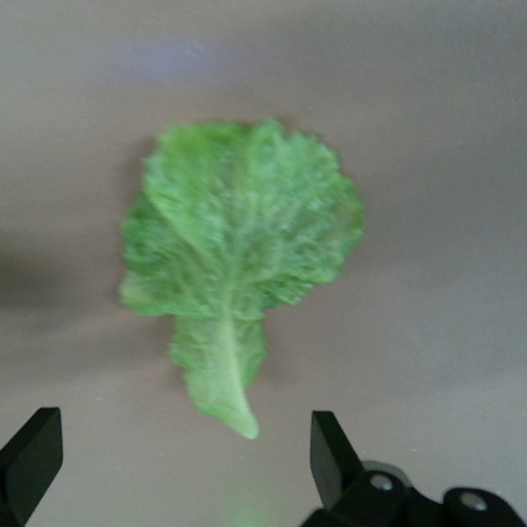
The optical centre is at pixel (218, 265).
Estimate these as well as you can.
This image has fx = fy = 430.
Give the position of the ruffled green lettuce leaf in the camera frame (x forward, y right, z up), in cm.
(20.0, 0.9, 1.1)
